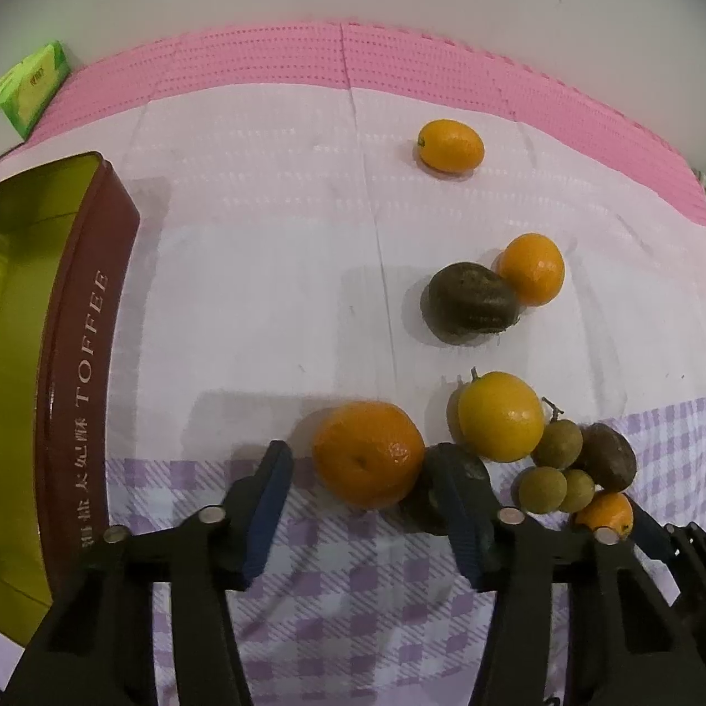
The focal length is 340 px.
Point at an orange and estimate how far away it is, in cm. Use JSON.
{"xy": [365, 446], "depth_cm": 11.3}
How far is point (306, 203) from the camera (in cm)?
16.6
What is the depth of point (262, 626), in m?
0.118
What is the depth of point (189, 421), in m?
0.134
